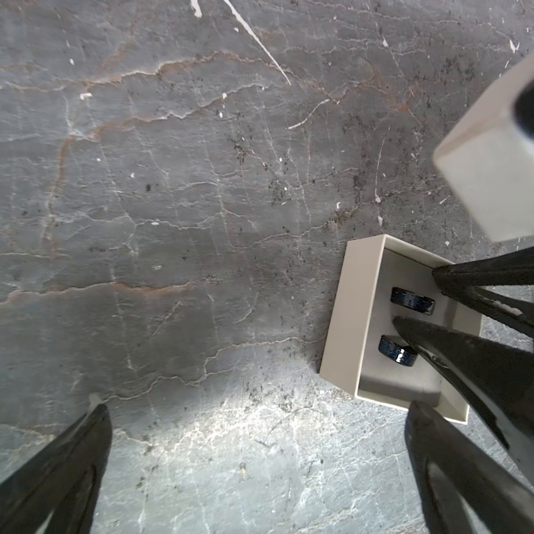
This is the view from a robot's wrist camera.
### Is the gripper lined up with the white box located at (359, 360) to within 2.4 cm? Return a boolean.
false

